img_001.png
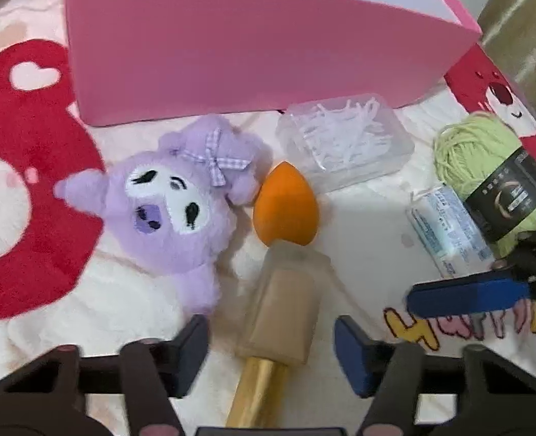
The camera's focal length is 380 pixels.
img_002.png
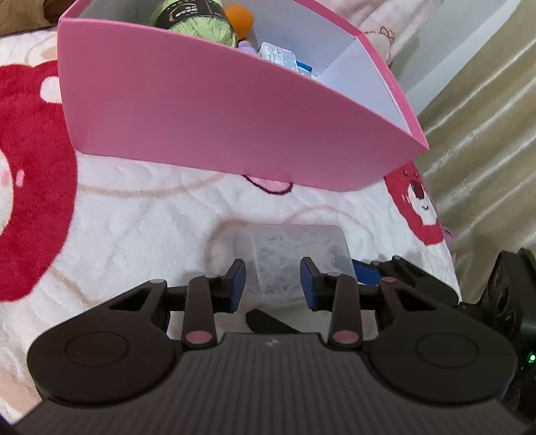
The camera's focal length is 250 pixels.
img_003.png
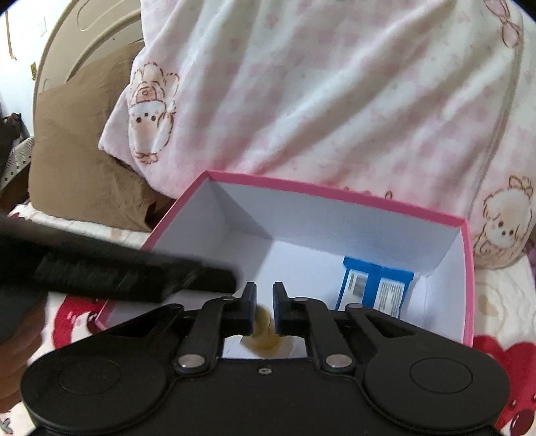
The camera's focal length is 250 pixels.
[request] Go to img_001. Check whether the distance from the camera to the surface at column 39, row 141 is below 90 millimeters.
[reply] No
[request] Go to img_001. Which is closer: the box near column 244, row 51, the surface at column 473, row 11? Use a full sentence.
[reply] The box near column 244, row 51 and the surface at column 473, row 11 differ in depth, and the closer of them is the box near column 244, row 51.
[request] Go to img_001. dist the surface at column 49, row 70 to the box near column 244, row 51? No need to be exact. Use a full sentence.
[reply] A string stretched from the surface at column 49, row 70 to the box near column 244, row 51 would measure 151 millimeters.
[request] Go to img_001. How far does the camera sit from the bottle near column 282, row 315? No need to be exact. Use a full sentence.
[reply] The bottle near column 282, row 315 has a depth from the camera of 189 millimeters.
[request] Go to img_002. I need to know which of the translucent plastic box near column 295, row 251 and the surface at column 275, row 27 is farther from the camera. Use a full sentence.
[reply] Of the translucent plastic box near column 295, row 251 and the surface at column 275, row 27, the more distant from the viewpoint is the surface at column 275, row 27.
